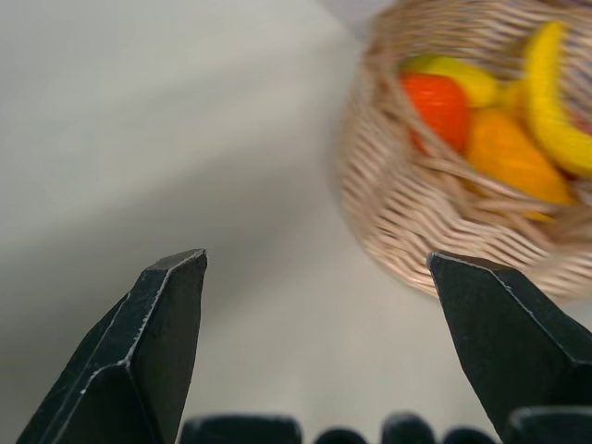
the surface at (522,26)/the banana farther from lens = The surface at (522,26).
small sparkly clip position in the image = Not in view.
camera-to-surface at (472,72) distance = 264 millimeters.
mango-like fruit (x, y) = (514,155)
